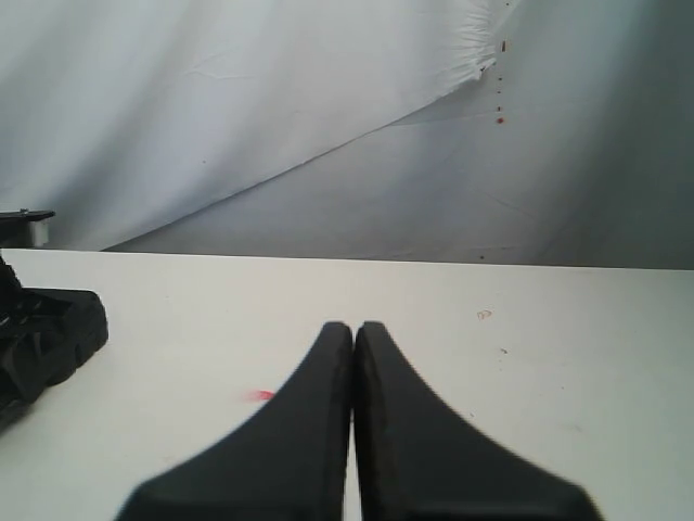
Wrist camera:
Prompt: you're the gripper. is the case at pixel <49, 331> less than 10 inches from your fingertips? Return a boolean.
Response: False

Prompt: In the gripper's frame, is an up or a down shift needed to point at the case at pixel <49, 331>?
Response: Down

